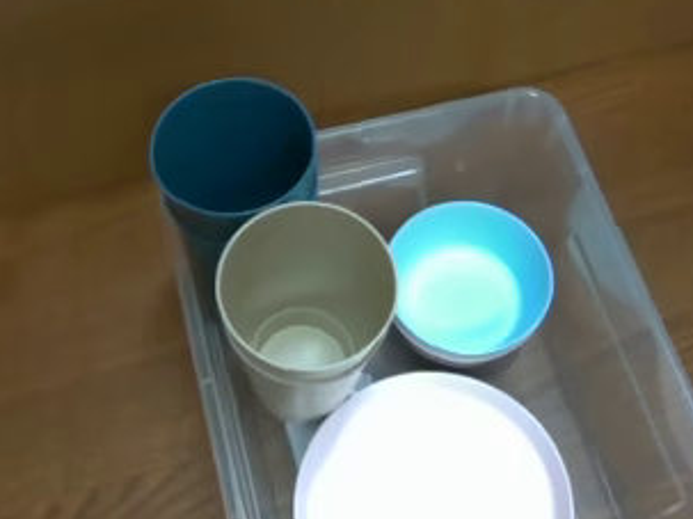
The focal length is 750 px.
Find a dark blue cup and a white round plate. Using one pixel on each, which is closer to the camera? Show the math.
Dark blue cup: at (232, 149), depth ≈ 44.7 cm
White round plate: at (435, 506), depth ≈ 51.1 cm
Compare the depths: 44.7 < 51.1
Closer: dark blue cup
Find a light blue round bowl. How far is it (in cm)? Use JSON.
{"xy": [476, 273], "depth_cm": 56.2}
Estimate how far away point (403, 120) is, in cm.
49.6
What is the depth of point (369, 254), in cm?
39.2
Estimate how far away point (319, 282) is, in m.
0.429
